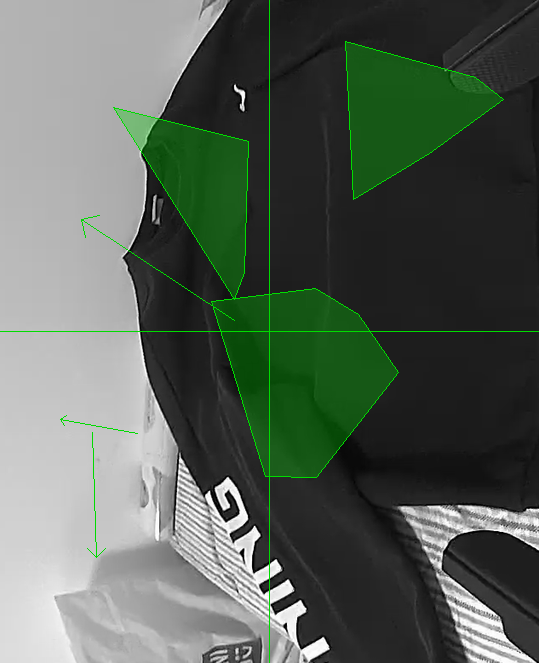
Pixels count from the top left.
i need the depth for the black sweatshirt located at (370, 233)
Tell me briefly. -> Maybe 36.5 cm.
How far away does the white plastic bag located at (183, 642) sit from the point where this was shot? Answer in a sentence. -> The camera is 55.8 cm from the white plastic bag located at (183, 642).
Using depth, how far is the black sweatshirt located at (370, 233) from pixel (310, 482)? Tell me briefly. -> Close to 18.5 cm.
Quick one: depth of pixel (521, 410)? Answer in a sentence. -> The depth is 25.2 cm.
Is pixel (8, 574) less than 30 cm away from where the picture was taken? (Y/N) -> N
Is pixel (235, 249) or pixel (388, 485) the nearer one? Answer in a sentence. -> Pixel (388, 485) is closest.
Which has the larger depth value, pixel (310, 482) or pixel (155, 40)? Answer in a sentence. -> Pixel (155, 40) is further away.
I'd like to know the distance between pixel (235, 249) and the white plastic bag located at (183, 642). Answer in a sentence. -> They're about 47.6 cm apart.
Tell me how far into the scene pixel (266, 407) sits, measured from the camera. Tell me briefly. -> 41.9 cm, roughly.
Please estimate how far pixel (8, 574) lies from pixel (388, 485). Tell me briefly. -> roughly 53.8 cm
